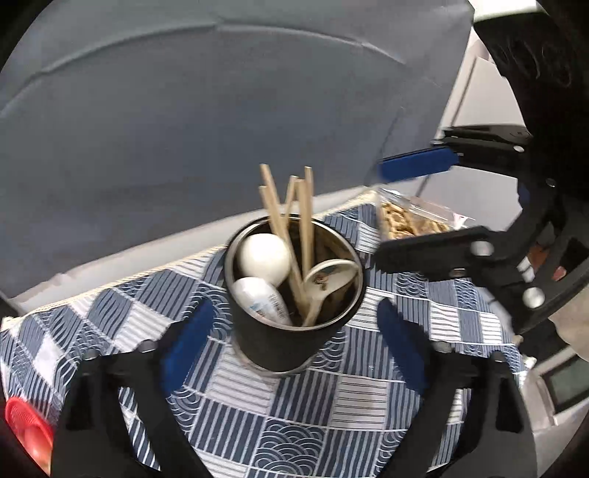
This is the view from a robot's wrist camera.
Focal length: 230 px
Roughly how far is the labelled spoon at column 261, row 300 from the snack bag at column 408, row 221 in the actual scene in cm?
37.4 cm
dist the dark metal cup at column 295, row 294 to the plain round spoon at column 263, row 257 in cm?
4.4 cm
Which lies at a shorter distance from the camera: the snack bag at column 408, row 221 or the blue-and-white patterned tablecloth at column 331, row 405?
the blue-and-white patterned tablecloth
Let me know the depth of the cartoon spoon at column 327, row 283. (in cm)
17.3 cm
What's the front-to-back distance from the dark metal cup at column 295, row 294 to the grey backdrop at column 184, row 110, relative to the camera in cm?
3.1 cm
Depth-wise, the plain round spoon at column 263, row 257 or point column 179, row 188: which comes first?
the plain round spoon at column 263, row 257
